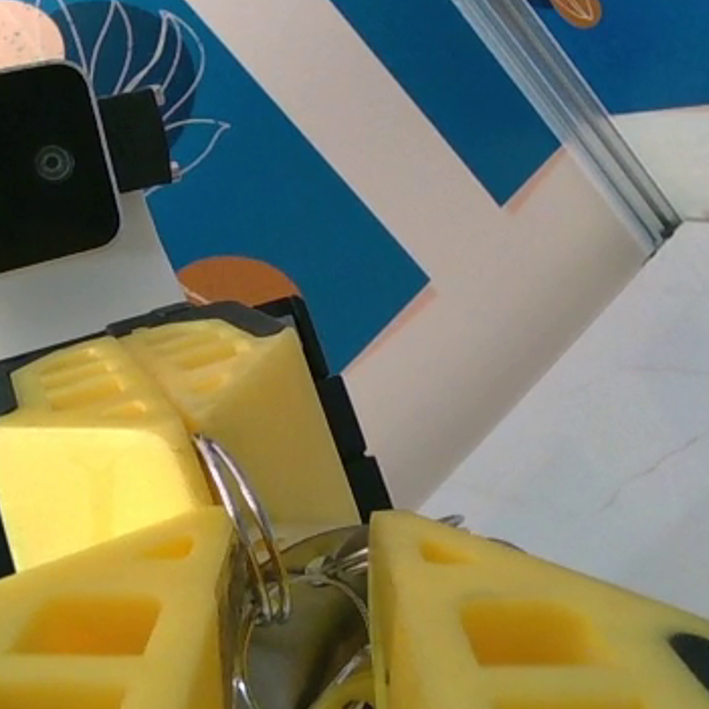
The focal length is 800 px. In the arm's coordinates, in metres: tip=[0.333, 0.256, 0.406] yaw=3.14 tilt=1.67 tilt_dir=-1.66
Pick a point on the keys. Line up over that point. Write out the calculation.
Keys: at (314, 641)
Going straight down, the gripper lands at: (308, 544)
Error right in the image ≈ -0.010 m
Error up in the image ≈ 0.001 m
Image right, in the arm's axes = (cos(yaw), sin(yaw)) = (cos(3.14), sin(3.14)) = (-1.000, 0.002)
Image up, in the arm's axes = (-sin(yaw), cos(yaw)) = (-0.002, -1.000)
Move = error right · image right + error up · image up = -0.010 · (-1.000, 0.002) + 0.001 · (-0.002, -1.000) = (0.010, -0.001) m
Target = tip + move = (0.333, 0.256) + (0.010, -0.001) = (0.343, 0.255) m
Length of the move = √(0.010² + (-0.001)²) = 0.010 m
Already lined up (within 0.02 m)? 0.010 < 0.02, so yes
